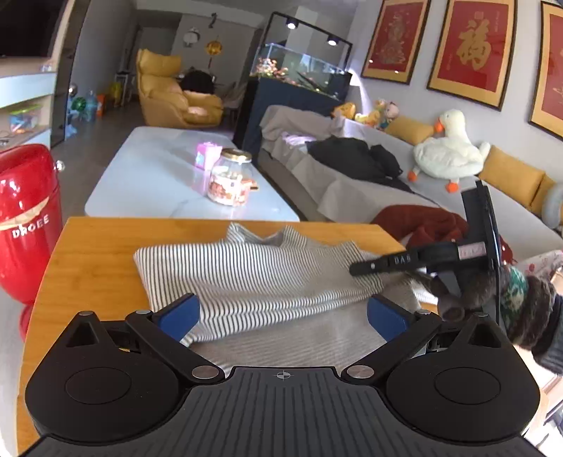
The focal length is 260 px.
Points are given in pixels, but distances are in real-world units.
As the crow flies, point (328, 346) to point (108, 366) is 0.2 m.
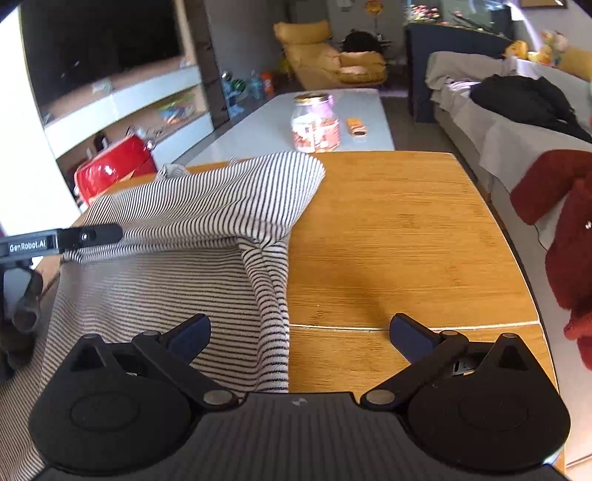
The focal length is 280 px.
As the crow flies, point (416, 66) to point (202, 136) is 2.0 m.
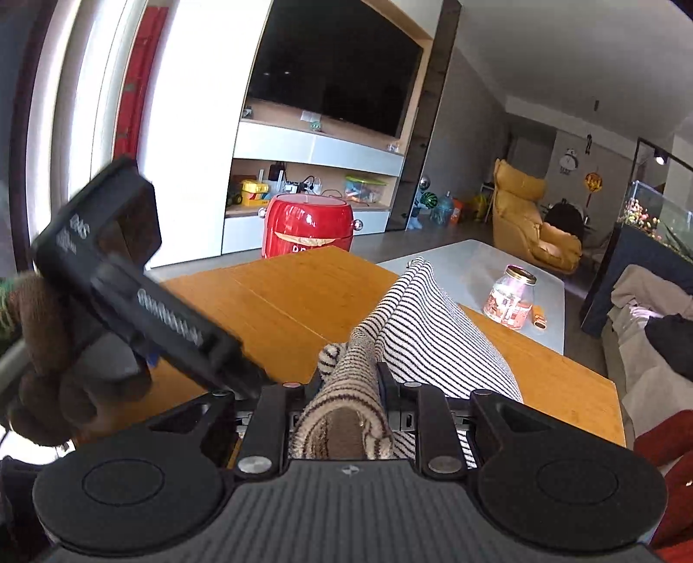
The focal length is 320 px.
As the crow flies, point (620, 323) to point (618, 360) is 0.5 m.
